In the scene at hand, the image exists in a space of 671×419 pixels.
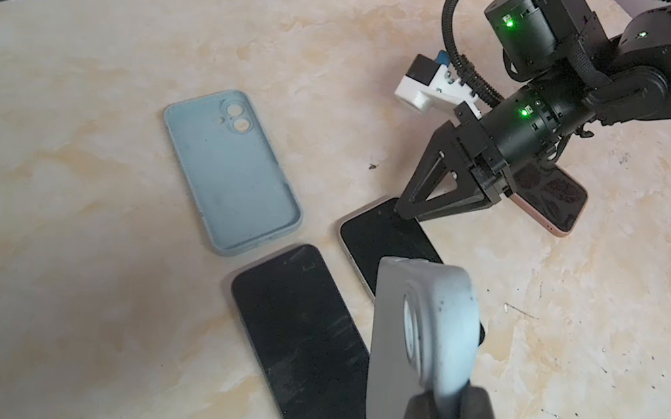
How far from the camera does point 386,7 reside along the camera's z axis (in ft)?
1.835

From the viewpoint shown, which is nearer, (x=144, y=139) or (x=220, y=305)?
(x=220, y=305)

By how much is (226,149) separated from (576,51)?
0.312m

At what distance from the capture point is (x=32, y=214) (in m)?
0.393

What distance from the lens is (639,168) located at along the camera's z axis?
1.588 feet

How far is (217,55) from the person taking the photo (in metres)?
0.487

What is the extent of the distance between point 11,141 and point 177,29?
0.561 ft

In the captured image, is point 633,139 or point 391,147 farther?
point 633,139

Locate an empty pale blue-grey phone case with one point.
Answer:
(422, 333)

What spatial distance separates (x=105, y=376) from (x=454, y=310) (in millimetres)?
316

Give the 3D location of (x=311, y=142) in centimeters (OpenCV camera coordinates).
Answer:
(-1.9, -6.3, 44.8)

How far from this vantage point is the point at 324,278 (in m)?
0.377

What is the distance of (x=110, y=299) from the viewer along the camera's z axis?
369 millimetres

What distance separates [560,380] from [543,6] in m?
0.294

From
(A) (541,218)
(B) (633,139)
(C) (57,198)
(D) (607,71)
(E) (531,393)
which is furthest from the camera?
(B) (633,139)

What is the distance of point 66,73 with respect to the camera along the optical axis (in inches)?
17.92

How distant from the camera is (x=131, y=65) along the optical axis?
469 millimetres

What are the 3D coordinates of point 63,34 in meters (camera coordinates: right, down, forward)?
(-0.246, -0.157, 0.476)
